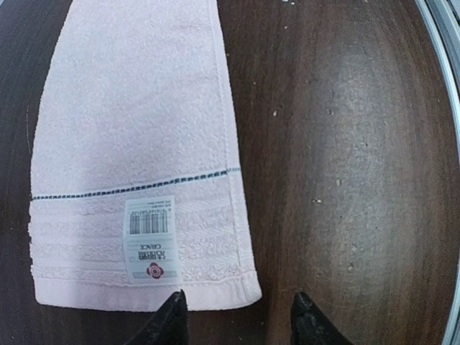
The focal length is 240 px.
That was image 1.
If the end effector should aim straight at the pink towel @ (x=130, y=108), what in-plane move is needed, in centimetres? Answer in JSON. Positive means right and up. {"right_cm": -7.1, "up_cm": 7.0}
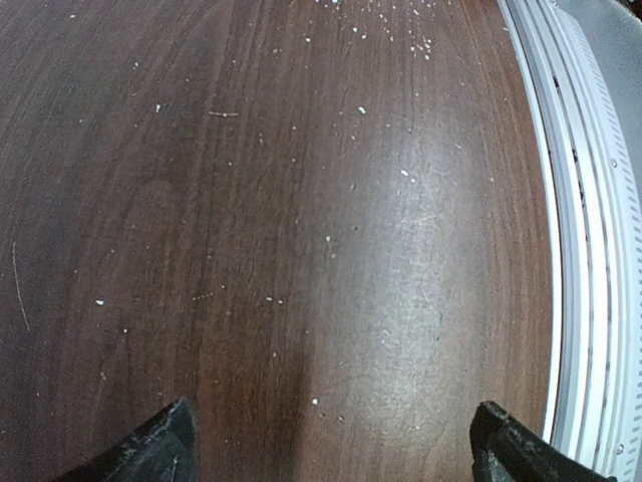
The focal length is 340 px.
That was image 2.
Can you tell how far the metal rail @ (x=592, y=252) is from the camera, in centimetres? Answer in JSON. {"estimate_cm": 22.5}
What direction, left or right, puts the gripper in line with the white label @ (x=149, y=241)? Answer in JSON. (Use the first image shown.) {"estimate": "left"}
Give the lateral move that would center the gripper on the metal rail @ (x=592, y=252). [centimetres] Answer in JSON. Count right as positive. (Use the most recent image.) {"right_cm": 21.8}
